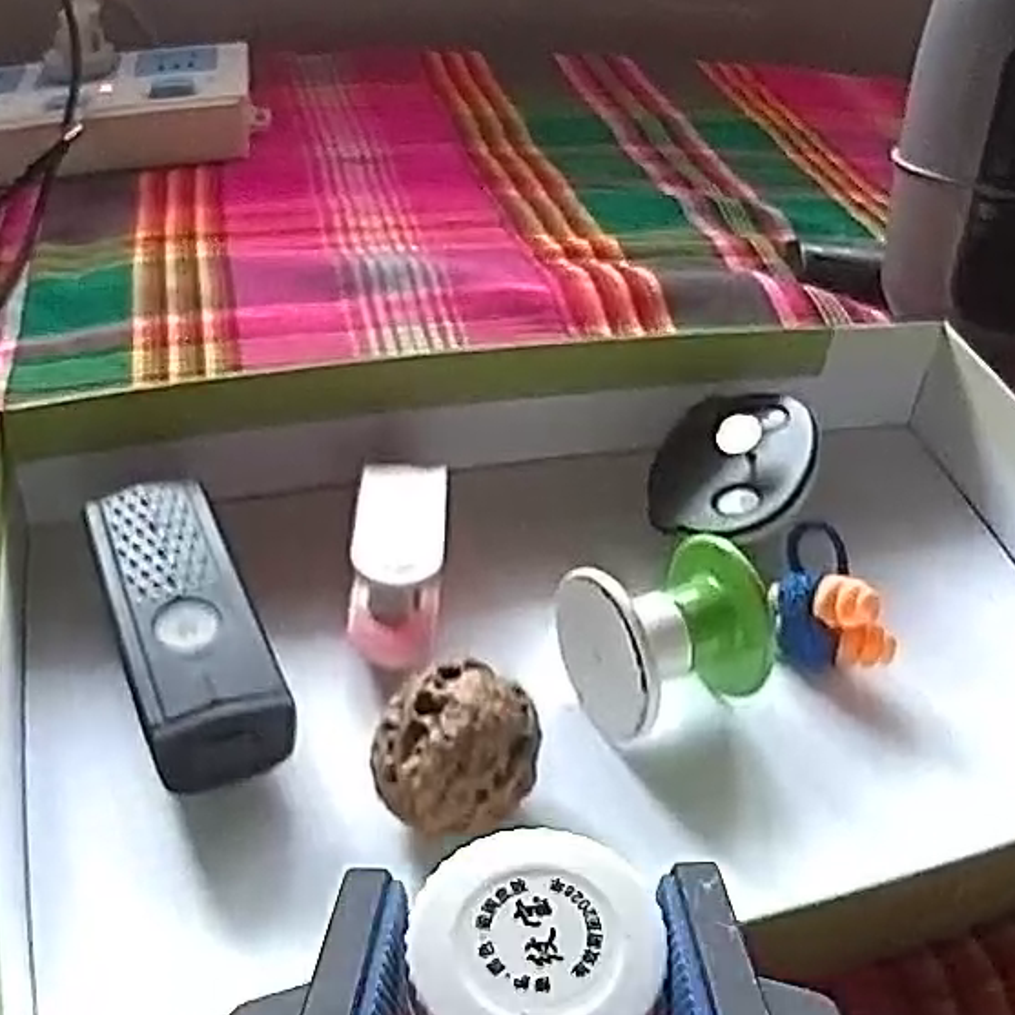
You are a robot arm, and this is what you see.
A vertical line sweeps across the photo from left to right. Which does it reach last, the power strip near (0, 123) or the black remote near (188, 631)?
the black remote
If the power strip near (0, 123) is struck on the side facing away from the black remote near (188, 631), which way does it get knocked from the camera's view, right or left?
right
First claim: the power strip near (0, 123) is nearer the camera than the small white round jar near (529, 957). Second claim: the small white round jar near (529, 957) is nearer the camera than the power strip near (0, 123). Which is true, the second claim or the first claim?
the second claim
